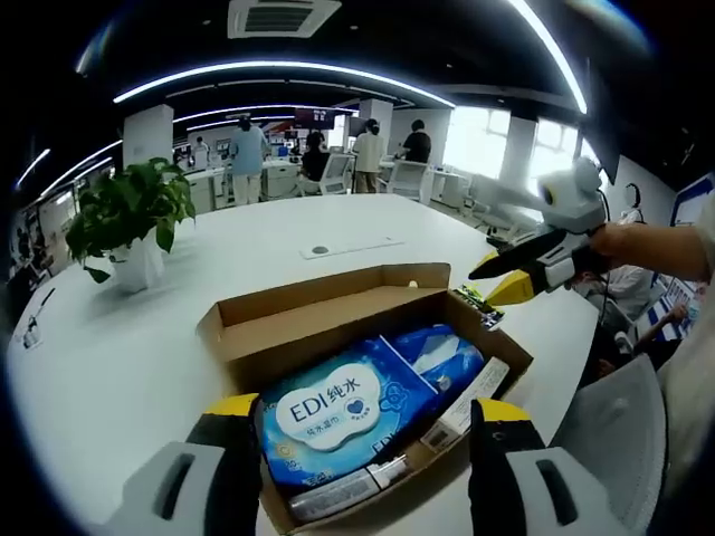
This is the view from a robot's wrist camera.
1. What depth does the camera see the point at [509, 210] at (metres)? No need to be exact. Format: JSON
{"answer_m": 1.90}
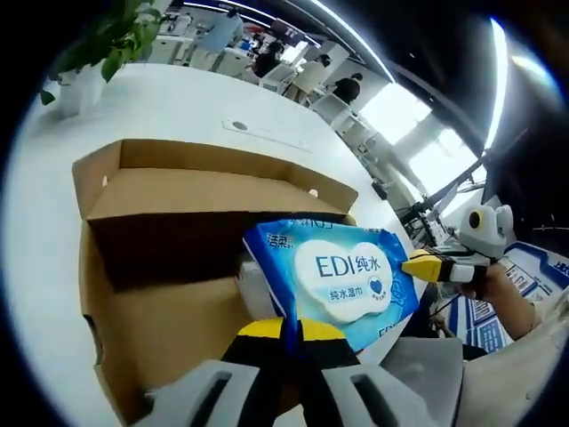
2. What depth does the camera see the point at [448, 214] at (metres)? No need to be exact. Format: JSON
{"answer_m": 3.05}
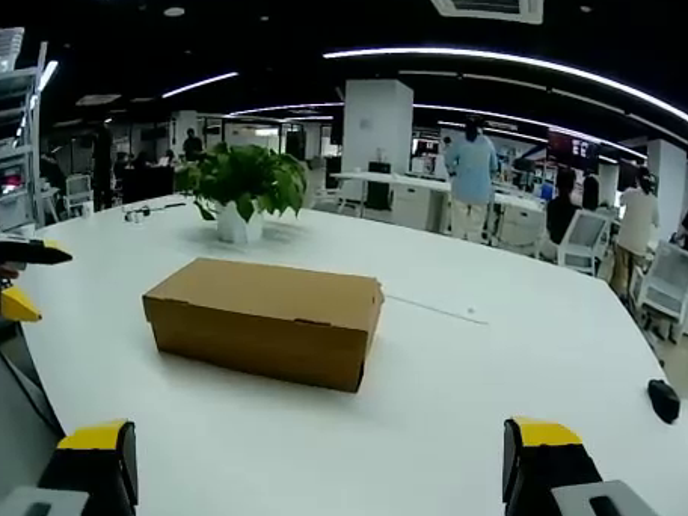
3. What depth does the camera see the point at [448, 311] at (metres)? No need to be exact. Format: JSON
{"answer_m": 0.58}
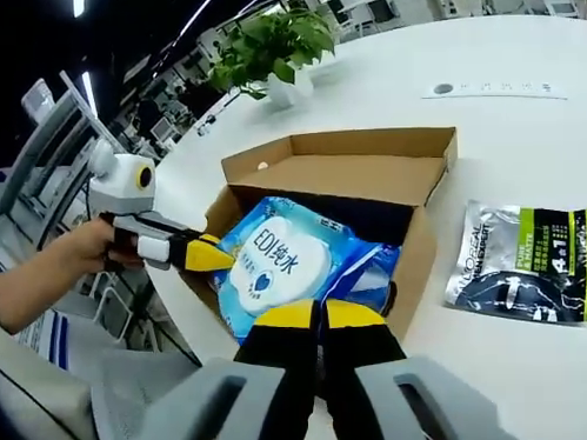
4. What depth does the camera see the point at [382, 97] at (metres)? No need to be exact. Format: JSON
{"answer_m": 0.45}
